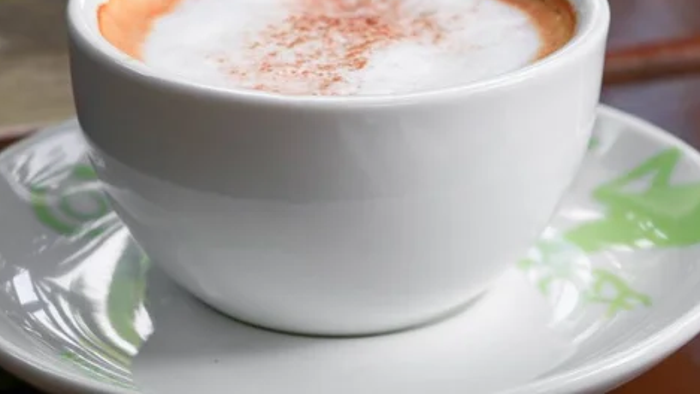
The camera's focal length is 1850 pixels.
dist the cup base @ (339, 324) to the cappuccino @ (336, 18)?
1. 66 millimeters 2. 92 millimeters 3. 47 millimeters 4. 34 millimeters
1.
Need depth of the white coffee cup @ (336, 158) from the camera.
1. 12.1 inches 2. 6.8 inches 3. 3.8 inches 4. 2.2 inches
1.
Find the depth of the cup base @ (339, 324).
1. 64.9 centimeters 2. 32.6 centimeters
2.
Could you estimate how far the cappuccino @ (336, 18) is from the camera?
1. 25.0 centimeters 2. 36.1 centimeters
2.
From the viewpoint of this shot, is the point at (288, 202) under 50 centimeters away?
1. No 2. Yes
2.
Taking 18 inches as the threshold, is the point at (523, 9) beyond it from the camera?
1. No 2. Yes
1.
